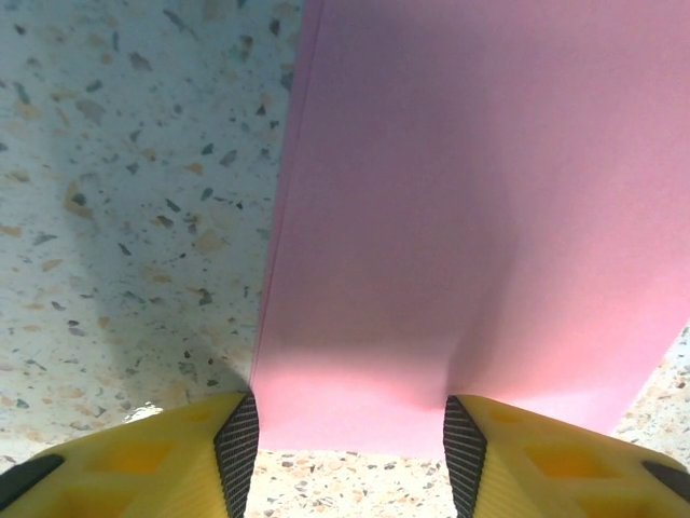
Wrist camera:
the surface at (122, 138) camera distance (centimeters): 6.2
distance camera to the surface at (607, 375) (centimeters): 10.3
the surface at (166, 35) camera depth (centimeters): 5.6
the surface at (139, 383) camera distance (centimeters): 8.5
the surface at (553, 221) distance from lens (centimeters): 8.0
the surface at (316, 199) camera distance (centimeters): 7.1
distance camera to the surface at (243, 161) (centimeters): 6.6
